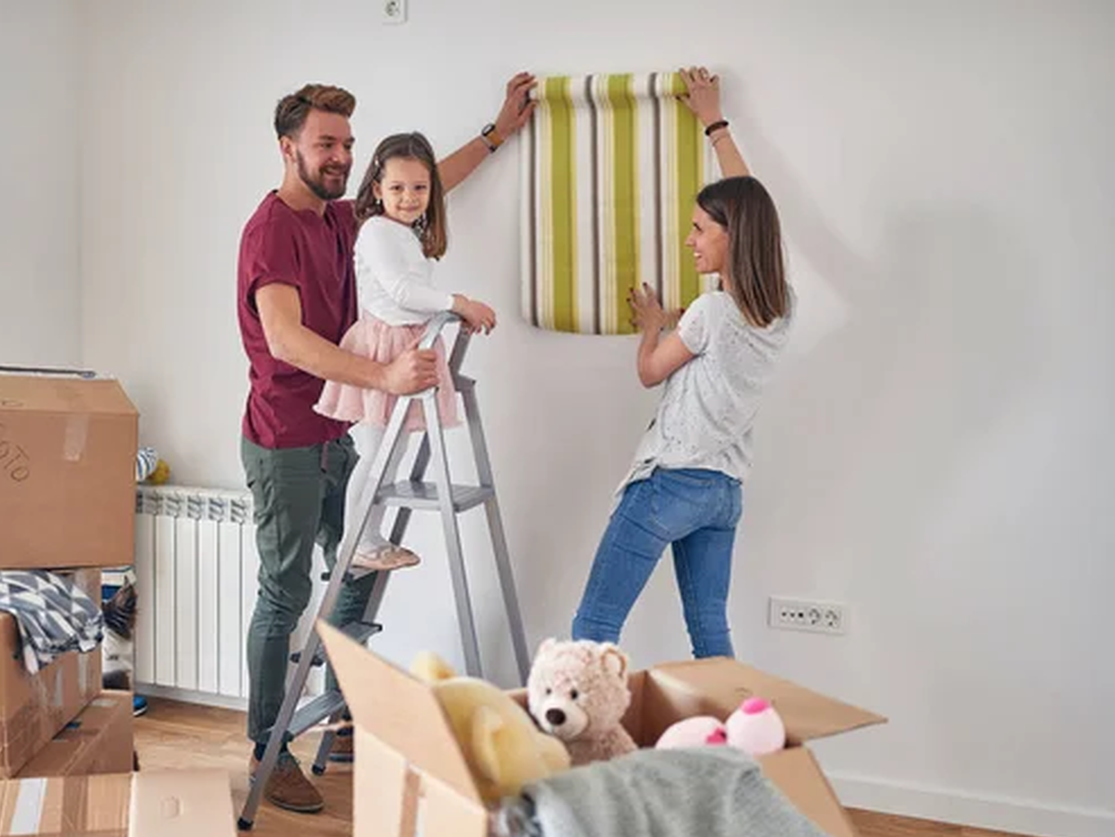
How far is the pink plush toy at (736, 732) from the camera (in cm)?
137.5
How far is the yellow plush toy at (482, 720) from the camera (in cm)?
120.4
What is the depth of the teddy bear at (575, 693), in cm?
142.9
